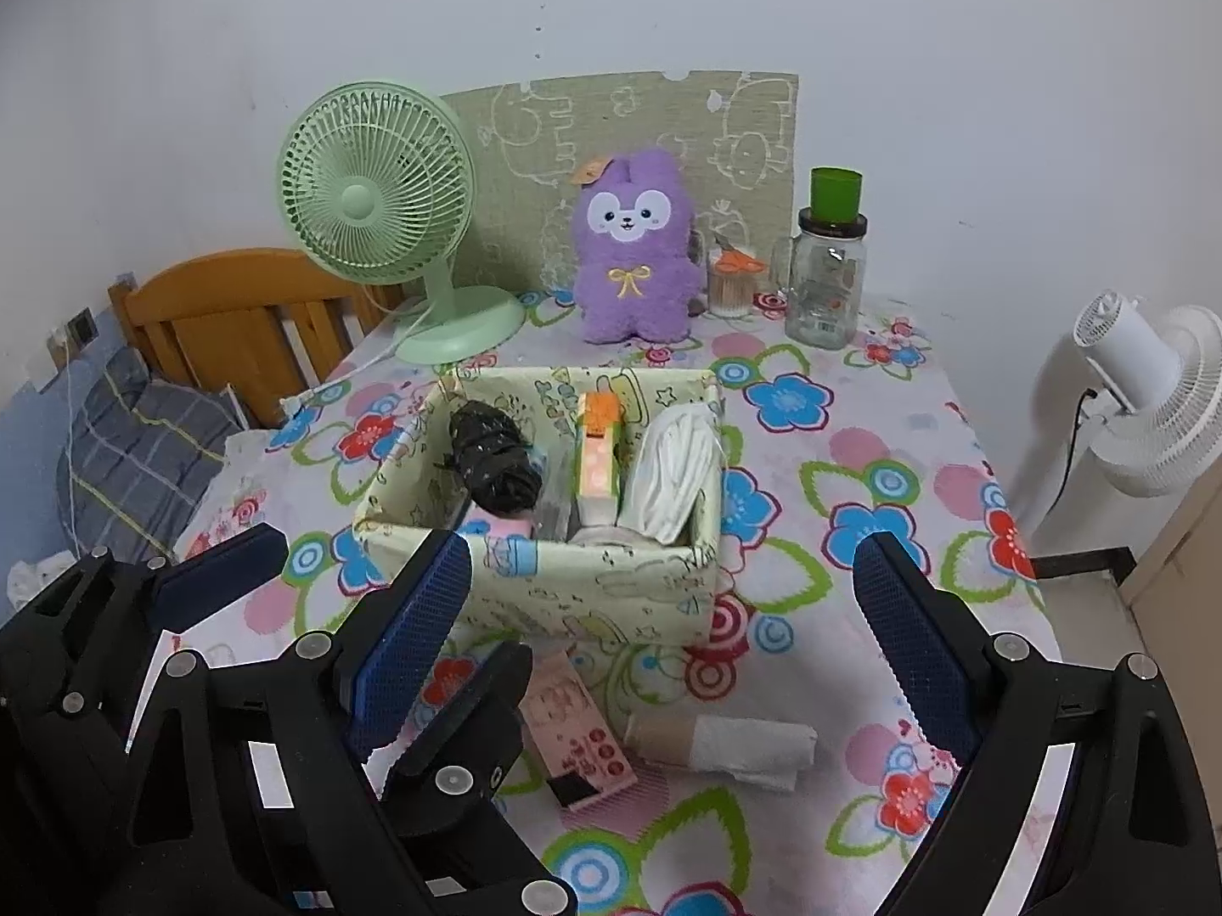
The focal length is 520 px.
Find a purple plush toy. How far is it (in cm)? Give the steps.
Location: (639, 278)
Edges: (577, 247), (688, 244)
Span in the image = sqrt((688 - 577)^2 + (247 - 244)^2) = 111 px
Actual span ≈ 12.1 cm
Distance from the camera = focal length * actual span / span in the image = 520 * 12.1 / 111 = 56.7 cm
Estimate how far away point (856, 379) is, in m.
0.498
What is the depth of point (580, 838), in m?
0.191
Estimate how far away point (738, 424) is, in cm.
45.3
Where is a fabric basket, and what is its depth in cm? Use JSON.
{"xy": [530, 588], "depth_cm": 24.8}
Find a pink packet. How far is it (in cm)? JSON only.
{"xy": [587, 764], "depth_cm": 22.0}
